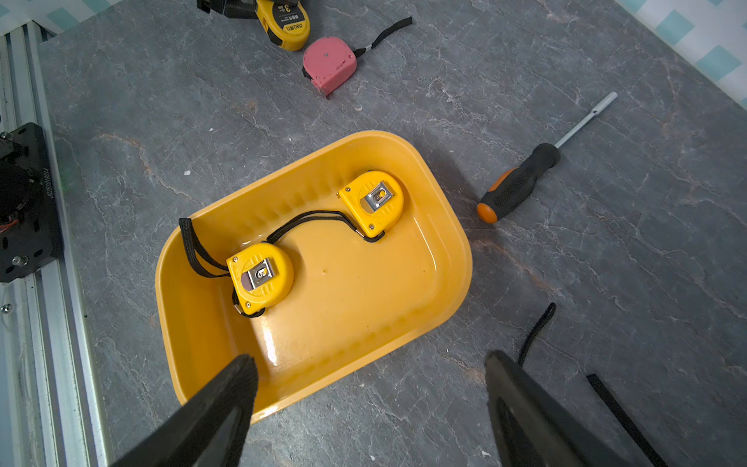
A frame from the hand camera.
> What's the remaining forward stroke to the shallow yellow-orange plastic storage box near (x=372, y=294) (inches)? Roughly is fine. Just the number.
5
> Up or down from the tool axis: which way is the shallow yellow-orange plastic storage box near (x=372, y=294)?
down
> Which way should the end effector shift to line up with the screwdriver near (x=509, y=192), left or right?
right
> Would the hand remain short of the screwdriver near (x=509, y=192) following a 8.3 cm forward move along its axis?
yes
